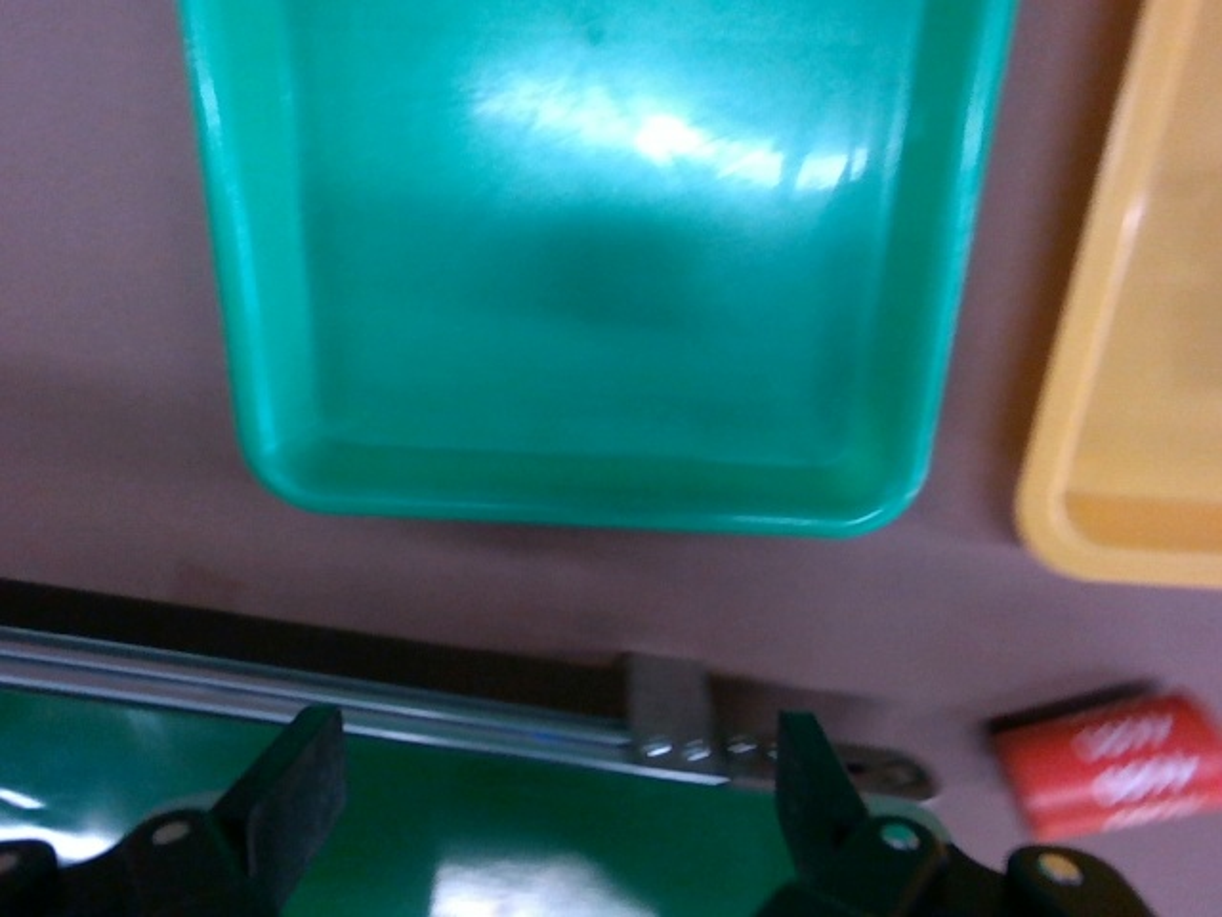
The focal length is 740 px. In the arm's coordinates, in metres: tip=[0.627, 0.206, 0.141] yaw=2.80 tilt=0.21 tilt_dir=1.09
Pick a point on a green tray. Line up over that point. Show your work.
Green tray: at (587, 262)
Spot straight below the gripper: (592, 519)
Offset right in the image ≈ -0.002 m
Offset up in the image ≈ 0.093 m
Image right, in the arm's axes = (cos(yaw), sin(yaw)) = (cos(2.80), sin(2.80)) = (-0.942, 0.335)
Image up, in the arm's axes = (-sin(yaw), cos(yaw)) = (-0.335, -0.942)
Move = offset right * image right + offset up * image up = -0.002 * (-0.942, 0.335) + 0.093 * (-0.335, -0.942) = (-0.029, -0.088) m
Target = tip + move = (0.627, 0.206) + (-0.029, -0.088) = (0.598, 0.118) m
Distance to move = sqrt((-0.029)^2 + (-0.088)^2) = 0.093 m
Lined up before moving (within 0.02 m)? 0.093 >= 0.02, so no
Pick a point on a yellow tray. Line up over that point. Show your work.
Yellow tray: at (1121, 476)
Spot straight below the gripper: (592, 519)
Offset right in the image ≈ 0.209 m
Offset up in the image ≈ 0.010 m
Image right, in the arm's axes = (cos(yaw), sin(yaw)) = (cos(2.80), sin(2.80)) = (-0.942, 0.335)
Image up, in the arm's axes = (-sin(yaw), cos(yaw)) = (-0.335, -0.942)
Move = offset right * image right + offset up * image up = 0.209 * (-0.942, 0.335) + 0.010 * (-0.335, -0.942) = (-0.200, 0.061) m
Target = tip + move = (0.627, 0.206) + (-0.200, 0.061) = (0.427, 0.267) m
Distance to move = sqrt((-0.200)^2 + 0.061^2) = 0.209 m
Lined up before moving (within 0.02 m)? 0.209 >= 0.02, so no
